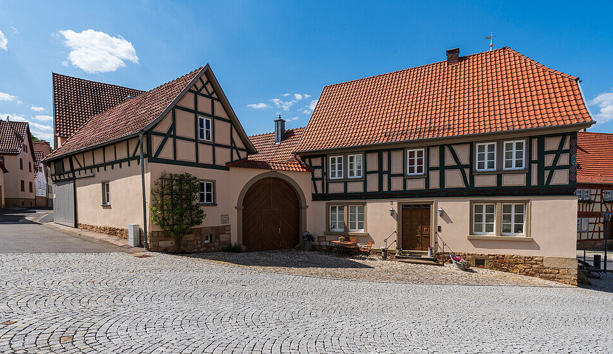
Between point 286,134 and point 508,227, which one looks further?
point 286,134

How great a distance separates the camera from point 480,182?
1295 cm

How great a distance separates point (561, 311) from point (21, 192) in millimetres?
42845

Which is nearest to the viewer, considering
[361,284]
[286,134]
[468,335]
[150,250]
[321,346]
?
[321,346]

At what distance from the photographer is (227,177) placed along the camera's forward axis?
14.2 meters

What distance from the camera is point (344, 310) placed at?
6701 millimetres

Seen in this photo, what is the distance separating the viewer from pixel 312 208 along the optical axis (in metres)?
16.3

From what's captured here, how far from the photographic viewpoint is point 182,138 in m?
12.5

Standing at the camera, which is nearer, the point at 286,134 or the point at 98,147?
the point at 98,147

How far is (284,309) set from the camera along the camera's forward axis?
6430mm

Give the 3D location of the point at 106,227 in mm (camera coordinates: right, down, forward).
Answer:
(-8202, 2082, 13479)

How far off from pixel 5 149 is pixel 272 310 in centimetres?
3827

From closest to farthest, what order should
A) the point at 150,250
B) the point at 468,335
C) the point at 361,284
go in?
the point at 468,335 → the point at 361,284 → the point at 150,250

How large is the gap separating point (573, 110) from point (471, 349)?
1097 centimetres

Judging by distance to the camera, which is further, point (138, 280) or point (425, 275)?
point (425, 275)

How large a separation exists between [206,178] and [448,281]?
31.8ft

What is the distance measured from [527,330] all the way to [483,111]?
376 inches

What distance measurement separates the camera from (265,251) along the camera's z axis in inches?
587

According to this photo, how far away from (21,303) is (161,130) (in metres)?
7.45

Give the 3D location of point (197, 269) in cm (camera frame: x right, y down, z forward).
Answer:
(-317, 270, 949)

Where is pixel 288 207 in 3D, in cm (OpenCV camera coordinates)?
(-90, 151, 1604)

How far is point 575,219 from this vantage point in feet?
38.0

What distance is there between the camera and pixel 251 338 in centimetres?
480
